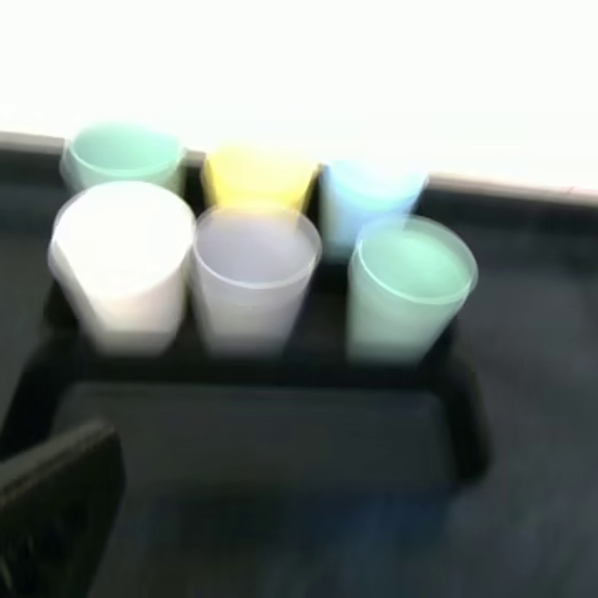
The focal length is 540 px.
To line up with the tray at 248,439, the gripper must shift left.
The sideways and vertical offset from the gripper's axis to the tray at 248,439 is 3 inches left and 6 inches down.
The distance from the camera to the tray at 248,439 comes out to 13 inches.
